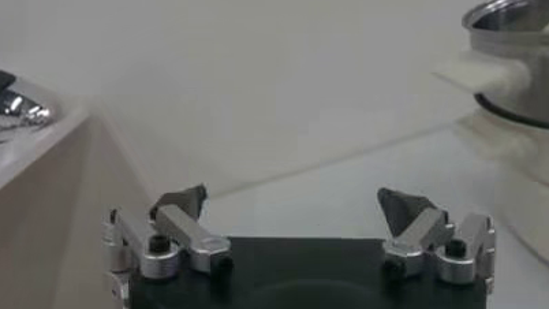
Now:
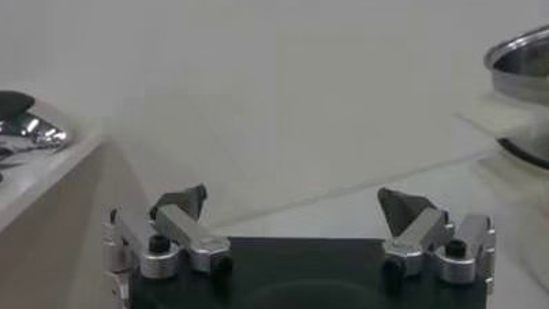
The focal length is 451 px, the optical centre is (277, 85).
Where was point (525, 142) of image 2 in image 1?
[500, 97]
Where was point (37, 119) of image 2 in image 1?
[20, 97]
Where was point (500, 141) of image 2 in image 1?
[476, 97]
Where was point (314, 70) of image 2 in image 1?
[298, 41]
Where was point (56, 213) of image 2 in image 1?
[44, 191]
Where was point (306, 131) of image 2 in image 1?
[292, 103]
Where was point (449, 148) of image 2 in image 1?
[434, 116]
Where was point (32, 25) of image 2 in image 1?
[10, 1]
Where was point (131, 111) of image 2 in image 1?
[115, 86]
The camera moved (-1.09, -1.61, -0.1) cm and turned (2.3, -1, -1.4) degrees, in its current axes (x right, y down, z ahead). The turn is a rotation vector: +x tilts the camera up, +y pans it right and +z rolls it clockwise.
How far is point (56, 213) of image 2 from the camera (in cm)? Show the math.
Match in image 1: (44, 191)
Lens distortion: small
Without the rotation = (44, 191) rotated by (-2.3, 1, 1.4) degrees = (49, 204)
Parallax in y = 204 - 213 = -9 px, too small to triangulate
Estimated depth ≈ 72.5 cm
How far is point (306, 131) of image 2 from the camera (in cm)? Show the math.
Match in image 1: (292, 103)
Lens distortion: small
Without the rotation = (292, 103) rotated by (-2.3, 1, 1.4) degrees = (299, 122)
Parallax in y = 122 - 131 = -9 px, too small to triangulate
Estimated depth ≈ 71.6 cm
